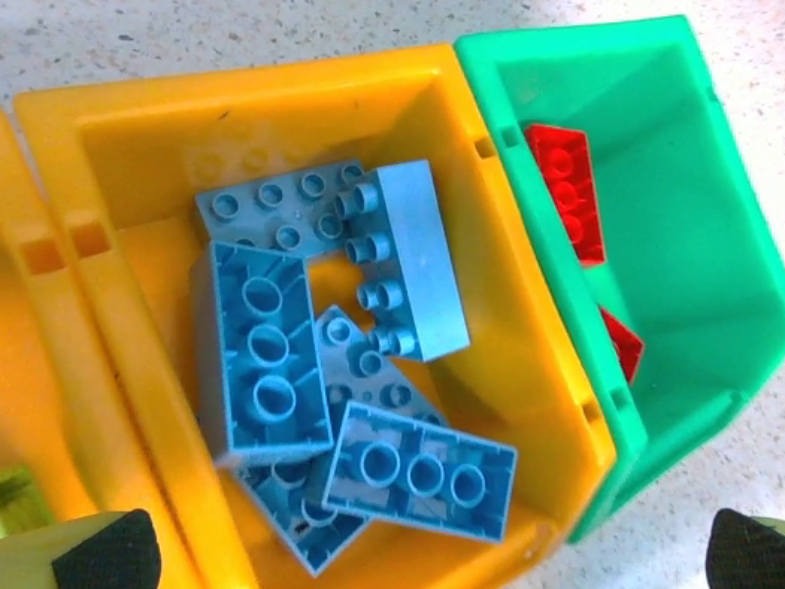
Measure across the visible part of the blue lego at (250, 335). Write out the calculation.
Real span ≈ 6.5 cm
Edge pixels: (237, 247), (271, 462)
Span in the image = √((271 - 237)² + (462 - 247)²) = 218 px
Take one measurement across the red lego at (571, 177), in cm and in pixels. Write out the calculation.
Real span ≈ 6.6 cm
Edge pixels: (552, 127), (604, 262)
Span in the image = √((604 - 552)² + (262 - 127)²) = 145 px
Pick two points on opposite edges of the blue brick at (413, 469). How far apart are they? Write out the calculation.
Real span ≈ 3.1 cm
Edge pixels: (402, 524), (424, 423)
Span in the image = √((424 - 402)² + (524 - 423)²) = 103 px
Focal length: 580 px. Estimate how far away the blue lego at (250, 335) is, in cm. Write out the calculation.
Distance = focal length × real span / span in the image = 580 × 6.5 / 218 = 17.3 cm
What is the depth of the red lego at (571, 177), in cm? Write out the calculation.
Distance = focal length × real span / span in the image = 580 × 6.6 / 145 = 26.4 cm
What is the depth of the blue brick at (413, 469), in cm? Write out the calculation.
Distance = focal length × real span / span in the image = 580 × 3.1 / 103 = 17.5 cm
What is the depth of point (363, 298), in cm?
20.4
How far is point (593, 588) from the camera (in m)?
0.266
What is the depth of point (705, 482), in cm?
31.0
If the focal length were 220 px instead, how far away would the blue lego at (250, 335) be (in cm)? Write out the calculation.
Distance = focal length × real span / span in the image = 220 × 6.5 / 218 = 6.6 cm
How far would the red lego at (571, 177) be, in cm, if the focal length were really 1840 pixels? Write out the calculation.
Distance = focal length × real span / span in the image = 1840 × 6.6 / 145 = 83.8 cm
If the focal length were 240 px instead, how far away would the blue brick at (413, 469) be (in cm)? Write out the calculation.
Distance = focal length × real span / span in the image = 240 × 3.1 / 103 = 7.2 cm
